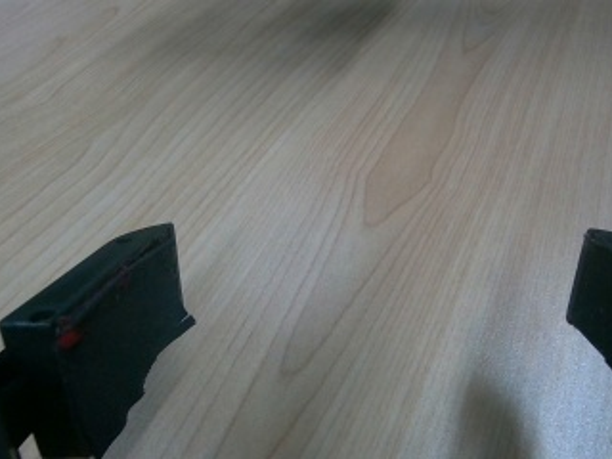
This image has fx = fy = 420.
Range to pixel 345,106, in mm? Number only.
192
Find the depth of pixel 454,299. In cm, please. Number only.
12.7
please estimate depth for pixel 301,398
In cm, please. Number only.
11.3
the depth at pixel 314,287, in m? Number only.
0.134
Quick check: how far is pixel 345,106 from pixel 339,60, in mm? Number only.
40
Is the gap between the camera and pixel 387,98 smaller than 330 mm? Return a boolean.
true
